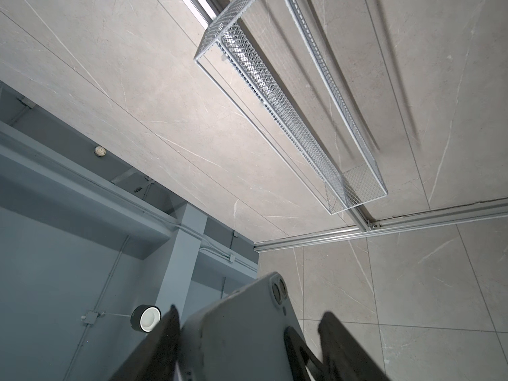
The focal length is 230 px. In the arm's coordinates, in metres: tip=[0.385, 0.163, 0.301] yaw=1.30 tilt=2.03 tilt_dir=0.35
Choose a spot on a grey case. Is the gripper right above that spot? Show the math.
Grey case: at (233, 352)
Where the gripper would land: (247, 321)
Error right in the picture ≈ 0.014 m (measured in the arm's xy plane; from this camera angle, the point appears left of the landing spot)
Error up in the picture ≈ 0.016 m (measured in the arm's xy plane; from this camera angle, the point appears below the landing spot)
Picture right, in the arm's axes = (cos(yaw), sin(yaw)) = (cos(1.30), sin(1.30)) = (0.267, 0.964)
Picture up, in the arm's axes = (-sin(yaw), cos(yaw)) = (-0.964, 0.267)
Move = error right · picture right + error up · picture up = 0.014 · (0.267, 0.964) + 0.016 · (-0.964, 0.267) = (-0.012, 0.018) m
New position = tip + move = (0.385, 0.163) + (-0.012, 0.018) = (0.373, 0.181) m
Distance to move = √((-0.012)² + 0.018²) = 0.022 m
Lined up (within 0.02 m)? 0.022 ≥ 0.02, so no
